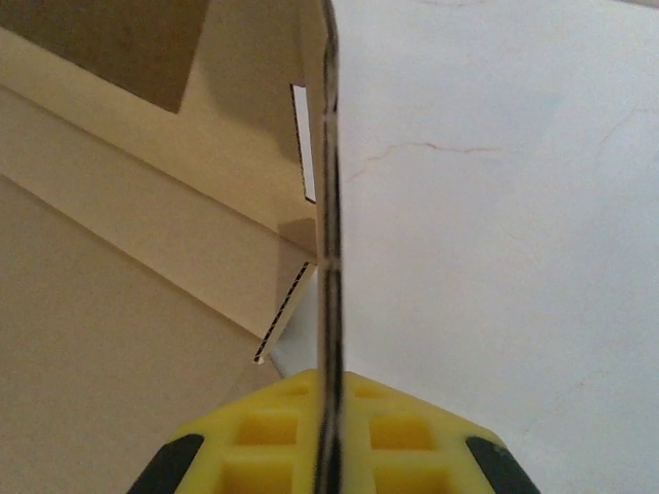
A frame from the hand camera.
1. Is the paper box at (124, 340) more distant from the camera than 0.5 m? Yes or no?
no
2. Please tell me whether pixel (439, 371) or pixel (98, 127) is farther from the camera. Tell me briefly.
Between pixel (439, 371) and pixel (98, 127), the greater distance from the camera belongs to pixel (98, 127).
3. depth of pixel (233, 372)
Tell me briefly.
Along the camera's viewing axis, pixel (233, 372) is 0.195 m out.
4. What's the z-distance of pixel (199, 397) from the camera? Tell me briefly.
Pixel (199, 397) appears at a camera distance of 0.190 m.
